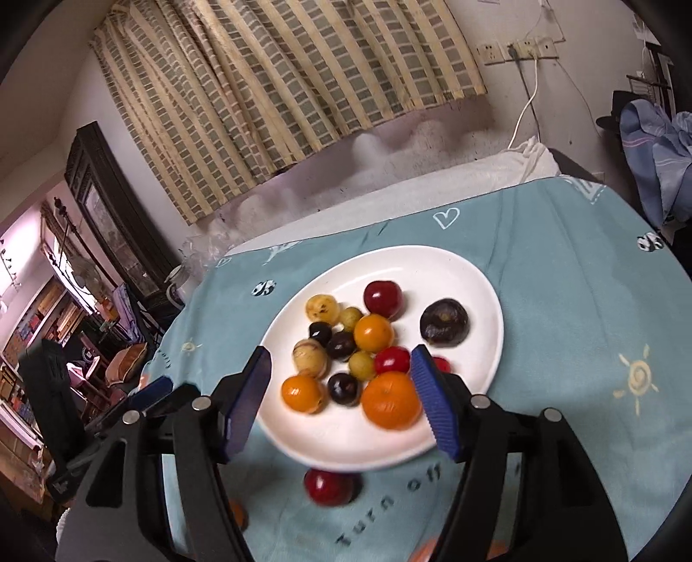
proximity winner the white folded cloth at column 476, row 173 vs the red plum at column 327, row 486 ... the red plum
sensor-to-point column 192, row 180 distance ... 102cm
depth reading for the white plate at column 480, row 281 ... 22cm
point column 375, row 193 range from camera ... 55cm
